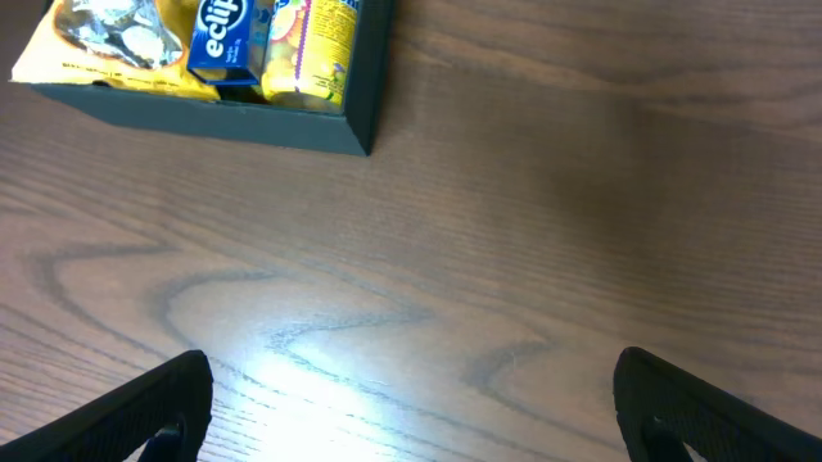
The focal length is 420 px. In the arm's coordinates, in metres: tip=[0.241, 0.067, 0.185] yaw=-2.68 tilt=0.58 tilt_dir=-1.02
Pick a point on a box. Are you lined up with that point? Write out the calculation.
Box: at (263, 123)
Where the gripper would land: (425, 323)
Error right in the image ≈ -0.099 m
Error up in the image ≈ 0.124 m
Image right, in the arm's axes = (cos(yaw), sin(yaw)) = (cos(-2.68), sin(-2.68)) = (-0.895, -0.445)
Image up, in the arm's axes = (-sin(yaw), cos(yaw)) = (0.445, -0.895)
Move = error right × image right + error up × image up = -0.099 × (-0.895, -0.445) + 0.124 × (0.445, -0.895) = (0.144, -0.067) m
Goal = tip + move = (0.241, 0.067) + (0.144, -0.067) = (0.385, 0.000) m
Distance to move = √(0.144² + (-0.067)²) = 0.159 m
Lined up (within 0.02 m)? 0.159 ≥ 0.02, so no
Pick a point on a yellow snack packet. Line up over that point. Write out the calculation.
Yellow snack packet: at (116, 42)
Where the gripper would land: (425, 323)
Error right in the image ≈ -0.178 m
Error up in the image ≈ 0.163 m
Image right, in the arm's axes = (cos(yaw), sin(yaw)) = (cos(-2.68), sin(-2.68)) = (-0.895, -0.445)
Image up, in the arm's axes = (-sin(yaw), cos(yaw)) = (0.445, -0.895)
Move = error right × image right + error up × image up = -0.178 × (-0.895, -0.445) + 0.163 × (0.445, -0.895) = (0.232, -0.067) m
Goal = tip + move = (0.241, 0.067) + (0.232, -0.067) = (0.473, 0.000) m
Distance to move = √(0.232² + (-0.067)²) = 0.241 m
Lined up to begin with (within 0.02 m)? 0.241 ≥ 0.02, so no
